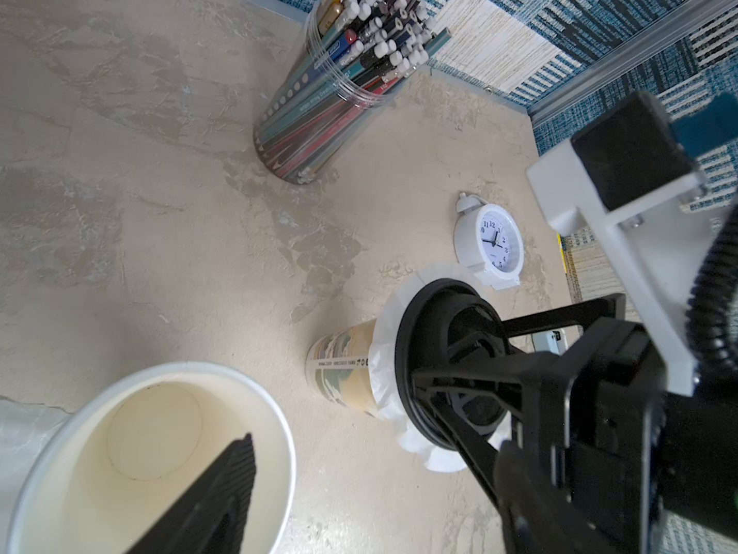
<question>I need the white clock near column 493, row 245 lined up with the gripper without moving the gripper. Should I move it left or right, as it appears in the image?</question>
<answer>left</answer>
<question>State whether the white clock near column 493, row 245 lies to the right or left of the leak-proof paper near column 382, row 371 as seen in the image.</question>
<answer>right</answer>
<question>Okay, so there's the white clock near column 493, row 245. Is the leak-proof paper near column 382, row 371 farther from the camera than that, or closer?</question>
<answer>closer</answer>
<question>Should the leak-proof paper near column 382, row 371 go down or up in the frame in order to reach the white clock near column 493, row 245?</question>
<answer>up</answer>
